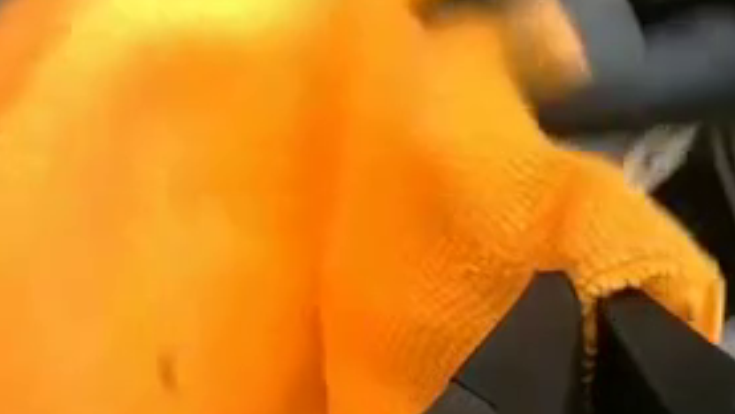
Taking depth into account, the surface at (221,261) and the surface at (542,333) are 5.4 cm apart.
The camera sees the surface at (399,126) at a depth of 12.4 cm.
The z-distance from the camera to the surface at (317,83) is 13.3 cm.
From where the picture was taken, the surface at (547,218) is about 10.7 cm away.
